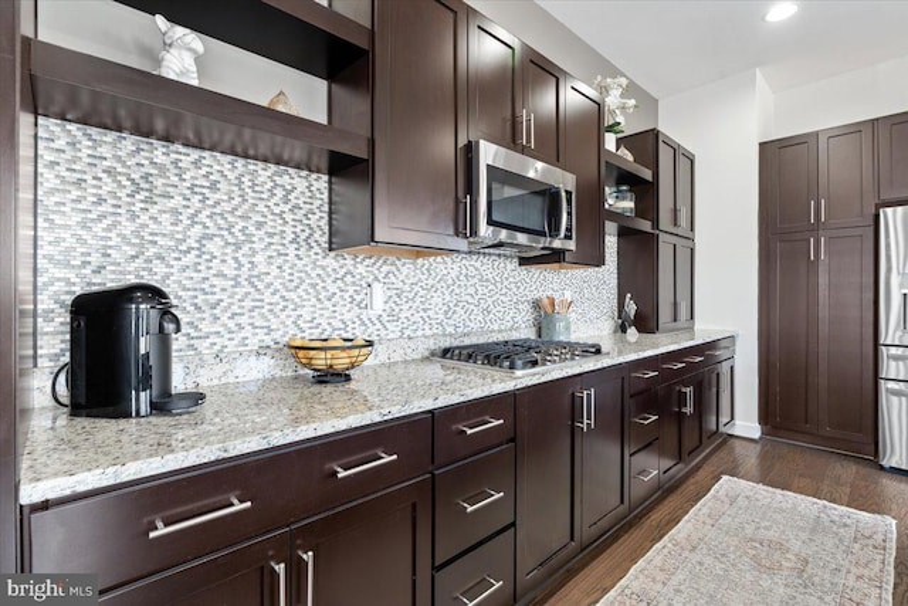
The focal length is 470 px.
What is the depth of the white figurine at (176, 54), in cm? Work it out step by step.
Edges: (155, 15), (197, 85)
True span ≈ 23.2 cm
Span in pixels = √((197 - 155)² + (85 - 15)²) = 82 px
Depth = focal length × true span / span in pixels = 470 × 23.2 / 82 = 133.0 cm
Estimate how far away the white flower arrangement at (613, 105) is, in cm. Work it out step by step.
Edges: (607, 77), (621, 133)
True span ≈ 38.9 cm
Span in pixels = √((621 - 607)² + (133 - 77)²) = 58 px
Depth = focal length × true span / span in pixels = 470 × 38.9 / 58 = 315.2 cm
